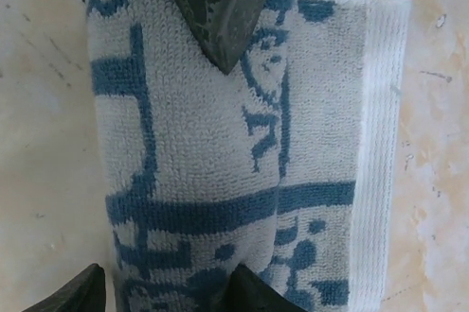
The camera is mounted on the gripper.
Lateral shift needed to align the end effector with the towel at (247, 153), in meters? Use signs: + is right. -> 0.023
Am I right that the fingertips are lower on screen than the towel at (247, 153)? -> yes
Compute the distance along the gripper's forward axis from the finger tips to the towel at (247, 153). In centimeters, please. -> 0.7
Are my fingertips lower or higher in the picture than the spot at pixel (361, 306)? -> higher
